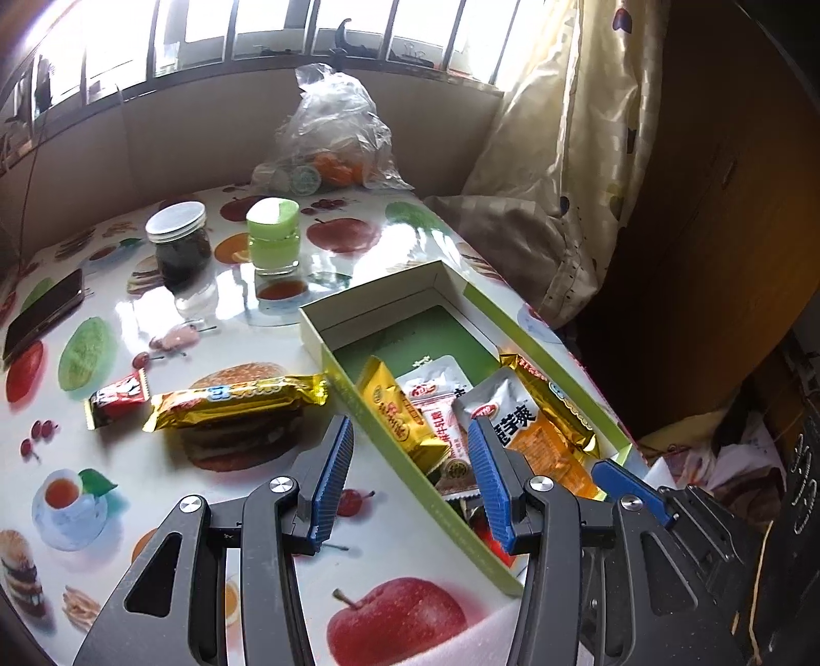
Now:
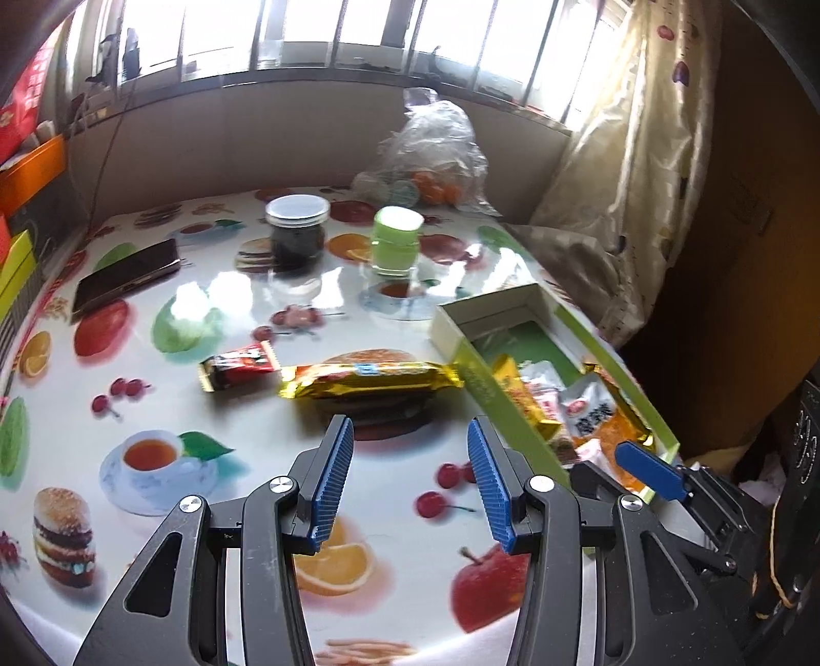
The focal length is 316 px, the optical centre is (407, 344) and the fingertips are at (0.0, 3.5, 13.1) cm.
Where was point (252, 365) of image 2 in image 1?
[125, 397]
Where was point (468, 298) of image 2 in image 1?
[341, 291]
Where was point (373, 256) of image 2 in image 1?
[251, 257]
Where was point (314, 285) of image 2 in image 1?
[199, 298]
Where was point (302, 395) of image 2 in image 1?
[163, 426]
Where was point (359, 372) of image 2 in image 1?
[210, 398]
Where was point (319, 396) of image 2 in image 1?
[178, 425]
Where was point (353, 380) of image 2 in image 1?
[206, 406]
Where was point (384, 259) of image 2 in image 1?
[261, 259]
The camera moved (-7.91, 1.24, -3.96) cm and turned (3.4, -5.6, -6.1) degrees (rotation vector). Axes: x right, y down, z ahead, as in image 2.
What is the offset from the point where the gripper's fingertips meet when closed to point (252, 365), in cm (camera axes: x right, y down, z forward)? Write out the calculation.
Match in image 1: (125, 397)
Lens distortion: too large to triangulate
Estimated depth ~ 22.0 cm
Right of the camera ~ -11.9 cm
Down from the camera ~ 1.6 cm
From the fingertips = (right, down, depth) - fingertips = (-11.9, 1.6, 22.0) - (0.0, 3.5, 13.1) = (-11.9, -1.9, 8.9) cm
If I closed now, would that point be between the fingertips? no
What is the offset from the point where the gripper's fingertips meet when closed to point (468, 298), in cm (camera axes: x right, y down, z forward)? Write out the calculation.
Match in image 1: (341, 291)
Lens distortion: small
Corrected for the turn = (341, 291) rotated by (-3.4, 5.6, 6.1) degrees = (378, 306)
Parallax in x = 378 - 468 = -90 px
Pixels from centre = 378 - 407 = -29 px
Depth = (focal length * move right - pixels from centre * move ahead) / parallax = (316 * (-7.91) - (-29) * (-3.96)) / (-90) = (-2499.56 - 114.84) / (-90) = -2614.4 / (-90) = 29.0 cm
Right of the camera = (x - centre x) * depth / focal length = (468 - 407) * 29.0 / 316 = 5.6 cm
Down from the camera = (y - centre y) * depth / focal length = (298 - 344) * 29.0 / 316 = -4.2 cm
From the fingertips = (right, down, depth) - fingertips = (5.6, -4.2, 29.0) - (0.0, 3.5, 13.1) = (5.6, -7.7, 15.9) cm
If I closed now, would that point be between the fingertips? no
